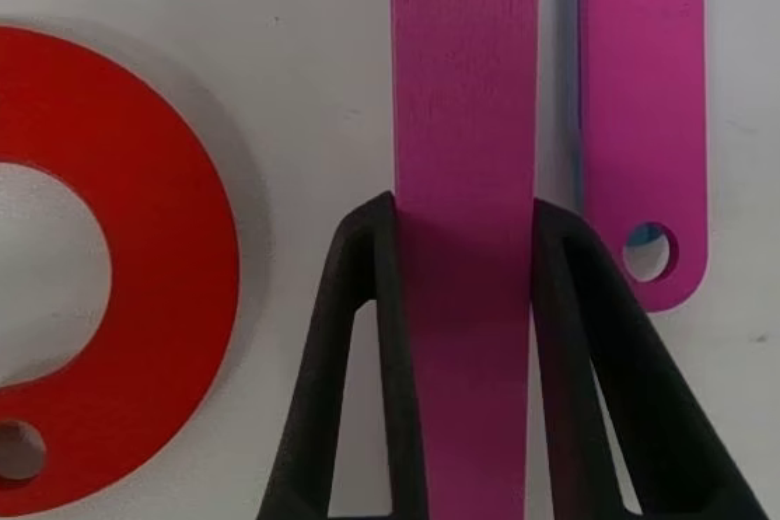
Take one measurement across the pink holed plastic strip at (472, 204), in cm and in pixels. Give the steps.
Actual size ≈ 1.7 cm
Opposite edges: (398, 204), (531, 204)
Size in the image = 531 − 398 = 133 px
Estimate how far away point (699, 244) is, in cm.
14.2
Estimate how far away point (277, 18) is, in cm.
13.9
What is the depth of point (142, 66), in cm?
13.5
